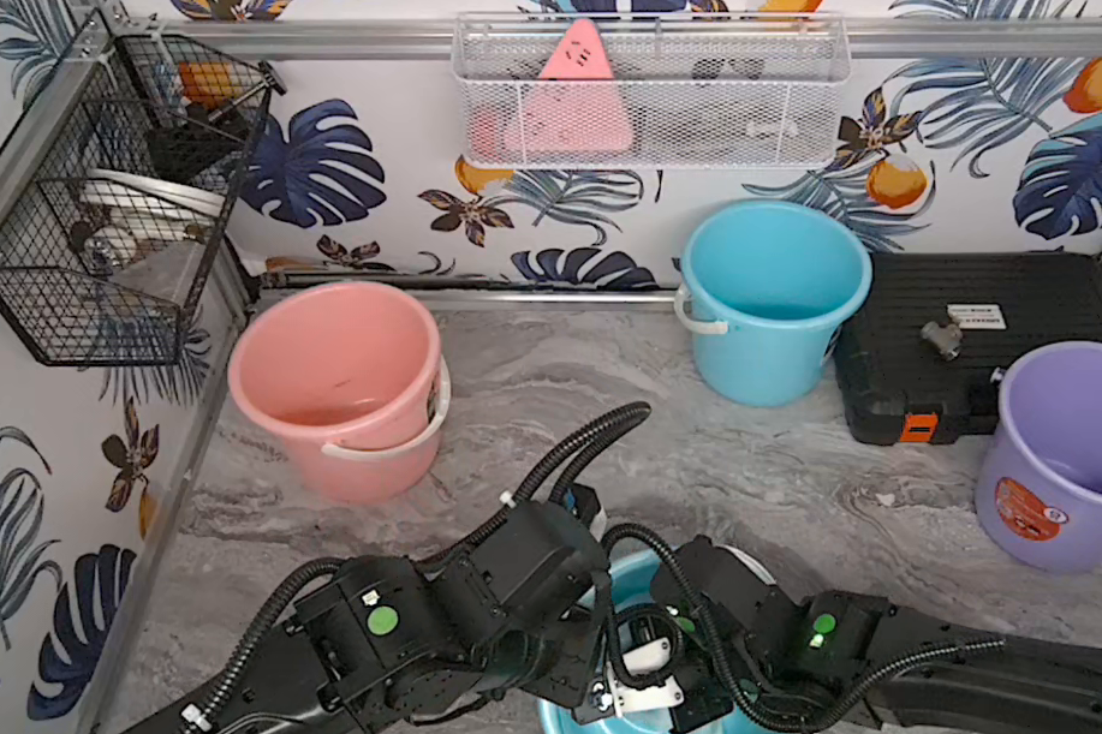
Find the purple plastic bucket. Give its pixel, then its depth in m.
(1090, 443), 0.882 m
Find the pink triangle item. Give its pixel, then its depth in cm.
(573, 108), 90.2 cm
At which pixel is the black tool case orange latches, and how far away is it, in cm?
(921, 356), 108.2 cm
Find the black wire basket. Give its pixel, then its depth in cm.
(100, 233), 84.6 cm
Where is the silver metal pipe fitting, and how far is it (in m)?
(947, 339), 1.077 m
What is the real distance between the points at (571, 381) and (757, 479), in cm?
27.2
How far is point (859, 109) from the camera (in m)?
1.03
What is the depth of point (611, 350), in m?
1.19
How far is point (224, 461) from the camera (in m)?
1.08
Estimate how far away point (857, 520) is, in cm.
102.8
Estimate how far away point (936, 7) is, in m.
0.94
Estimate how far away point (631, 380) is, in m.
1.16
